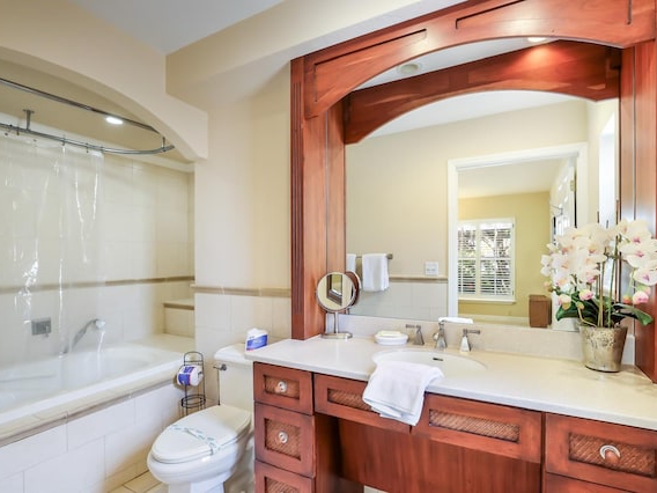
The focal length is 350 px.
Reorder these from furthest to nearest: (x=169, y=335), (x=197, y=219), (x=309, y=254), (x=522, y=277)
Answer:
(x=169, y=335), (x=197, y=219), (x=309, y=254), (x=522, y=277)

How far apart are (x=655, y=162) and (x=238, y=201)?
1.96 meters

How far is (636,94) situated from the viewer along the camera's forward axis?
1227 millimetres

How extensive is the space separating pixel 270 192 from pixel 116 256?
6.40ft

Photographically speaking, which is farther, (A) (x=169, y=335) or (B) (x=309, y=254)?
(A) (x=169, y=335)

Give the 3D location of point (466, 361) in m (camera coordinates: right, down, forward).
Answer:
(0.56, 0.47, 1.41)

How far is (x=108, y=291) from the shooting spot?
10.1ft

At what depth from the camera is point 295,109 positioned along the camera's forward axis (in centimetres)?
182

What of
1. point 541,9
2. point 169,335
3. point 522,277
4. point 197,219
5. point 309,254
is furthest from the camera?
point 169,335

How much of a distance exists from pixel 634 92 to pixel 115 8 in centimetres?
228

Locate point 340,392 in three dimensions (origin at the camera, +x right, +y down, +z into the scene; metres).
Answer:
(0.05, 0.55, 1.32)

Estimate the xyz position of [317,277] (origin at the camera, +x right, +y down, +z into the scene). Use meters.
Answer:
(-0.06, 0.17, 1.88)

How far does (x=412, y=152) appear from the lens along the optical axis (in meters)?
1.80

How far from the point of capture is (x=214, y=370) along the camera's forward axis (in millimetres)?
2366

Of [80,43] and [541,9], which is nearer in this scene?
[541,9]

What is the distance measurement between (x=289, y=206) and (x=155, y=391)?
1482 mm

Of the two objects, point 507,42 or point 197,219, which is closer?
point 507,42

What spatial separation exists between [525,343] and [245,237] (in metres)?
1.60

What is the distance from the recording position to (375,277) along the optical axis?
187cm

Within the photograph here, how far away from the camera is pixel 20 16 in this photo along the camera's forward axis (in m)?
1.56

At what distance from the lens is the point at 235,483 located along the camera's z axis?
190 centimetres

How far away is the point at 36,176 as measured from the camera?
2491mm

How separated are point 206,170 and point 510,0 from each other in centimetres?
189
